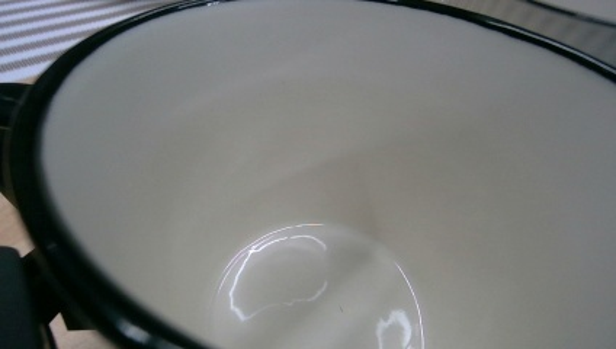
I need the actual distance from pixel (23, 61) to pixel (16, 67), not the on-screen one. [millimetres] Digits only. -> 7
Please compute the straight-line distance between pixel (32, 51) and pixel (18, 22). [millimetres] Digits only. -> 46
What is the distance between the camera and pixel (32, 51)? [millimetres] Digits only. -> 221
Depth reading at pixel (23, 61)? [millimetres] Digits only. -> 212
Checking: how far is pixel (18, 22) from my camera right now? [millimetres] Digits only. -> 241
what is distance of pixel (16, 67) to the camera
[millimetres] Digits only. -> 207
